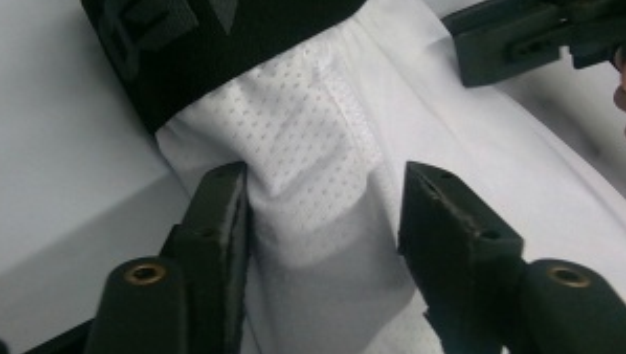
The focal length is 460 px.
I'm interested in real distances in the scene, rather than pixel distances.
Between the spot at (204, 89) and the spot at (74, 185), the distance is 3.6 cm.
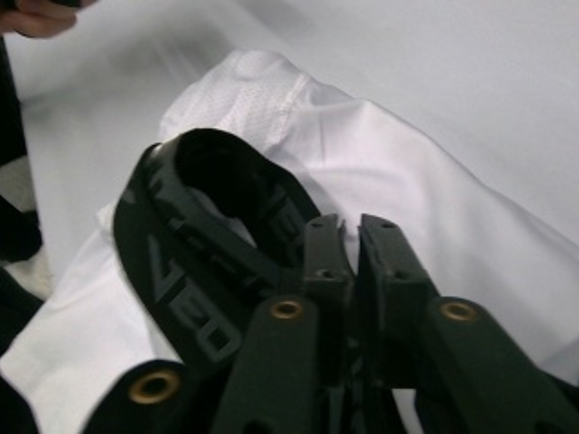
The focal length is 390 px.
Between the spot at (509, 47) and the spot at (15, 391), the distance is 36.9 cm.
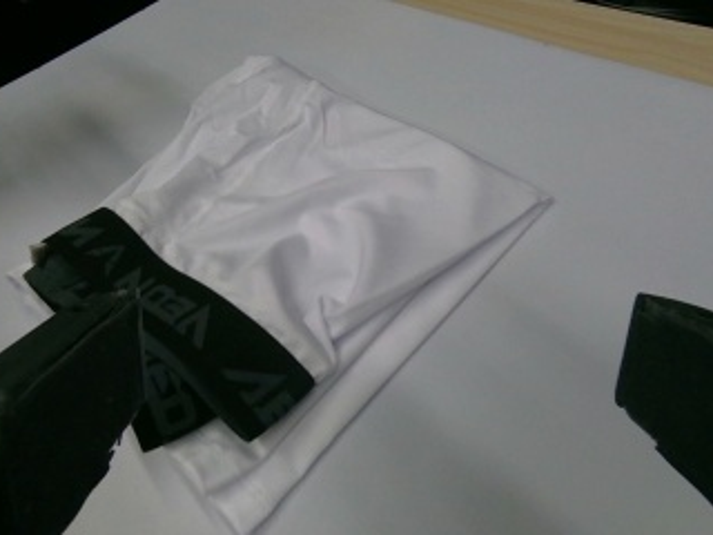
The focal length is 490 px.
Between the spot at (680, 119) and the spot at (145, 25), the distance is 47.9 cm.
